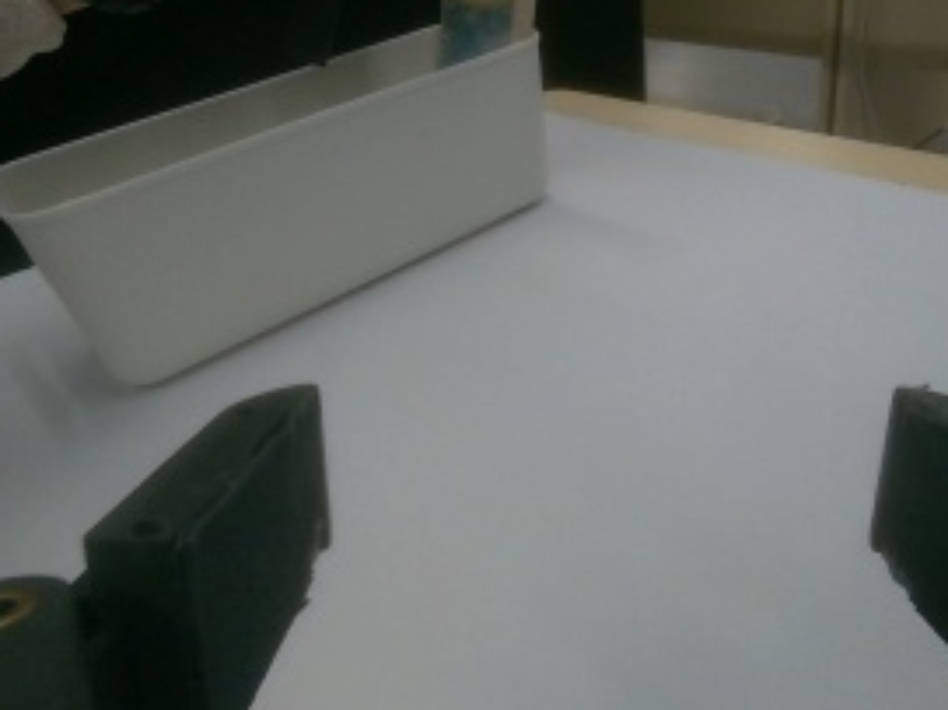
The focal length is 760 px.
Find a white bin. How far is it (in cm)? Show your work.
Location: (229, 211)
Edge pixels: (50, 282), (540, 125)
Size in the image = √((540 - 50)² + (282 - 125)²) = 515 px
True size ≈ 25.3 cm
Distance from the camera = focal length · true size / size in the image = 760 · 25.3 / 515 = 37.3 cm
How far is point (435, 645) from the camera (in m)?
0.23
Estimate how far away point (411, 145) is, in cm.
38.0
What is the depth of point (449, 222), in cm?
41.6
